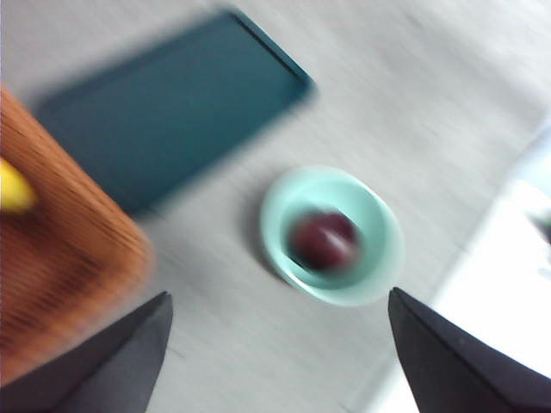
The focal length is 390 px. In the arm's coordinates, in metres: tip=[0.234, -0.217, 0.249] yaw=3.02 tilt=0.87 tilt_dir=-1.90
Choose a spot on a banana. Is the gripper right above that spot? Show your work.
Banana: pixel (18, 197)
Where the gripper would land: (218, 371)
Offset right in the picture ≈ -0.158 m
Offset up in the picture ≈ 0.112 m
Picture right, in the arm's axes = (cos(yaw), sin(yaw)) = (cos(3.02), sin(3.02)) = (-0.993, 0.121)
Picture up, in the arm's axes = (-sin(yaw), cos(yaw)) = (-0.121, -0.993)
Move = offset right × picture right + offset up × picture up = -0.158 × (-0.993, 0.121) + 0.112 × (-0.121, -0.993) = (0.143, -0.130) m
New position = tip + move = (0.234, -0.217) + (0.143, -0.130) = (0.377, -0.347) m
Distance to move = √(0.143² + (-0.130)²) = 0.193 m
Lined up (within 0.02 m)? 0.193 ≥ 0.02, so no
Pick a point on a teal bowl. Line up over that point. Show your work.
Teal bowl: pixel (306, 189)
Where the gripper would land: (218, 371)
Offset right in the picture ≈ 0.072 m
Offset up in the picture ≈ 0.162 m
Picture right, in the arm's axes = (cos(yaw), sin(yaw)) = (cos(3.02), sin(3.02)) = (-0.993, 0.121)
Picture up, in the arm's axes = (-sin(yaw), cos(yaw)) = (-0.121, -0.993)
Move = offset right × picture right + offset up × picture up = 0.072 × (-0.993, 0.121) + 0.162 × (-0.121, -0.993) = (-0.091, -0.152) m
New position = tip + move = (0.234, -0.217) + (-0.091, -0.152) = (0.143, -0.369) m
Distance to move = √((-0.091)² + (-0.152)²) = 0.177 m
Lined up before moving (within 0.02 m)? 0.177 ≥ 0.02, so no
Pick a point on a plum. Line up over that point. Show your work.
Plum: pixel (324, 237)
Where the gripper would land: (218, 371)
Offset right in the picture ≈ 0.078 m
Offset up in the picture ≈ 0.102 m
Picture right, in the arm's axes = (cos(yaw), sin(yaw)) = (cos(3.02), sin(3.02)) = (-0.993, 0.121)
Picture up, in the arm's axes = (-sin(yaw), cos(yaw)) = (-0.121, -0.993)
Move = offset right × picture right + offset up × picture up = 0.078 × (-0.993, 0.121) + 0.102 × (-0.121, -0.993) = (-0.090, -0.092) m
New position = tip + move = (0.234, -0.217) + (-0.090, -0.092) = (0.144, -0.309) m
Distance to move = √((-0.090)² + (-0.092)²) = 0.129 m
Lined up before moving (within 0.02 m)? 0.129 ≥ 0.02, so no
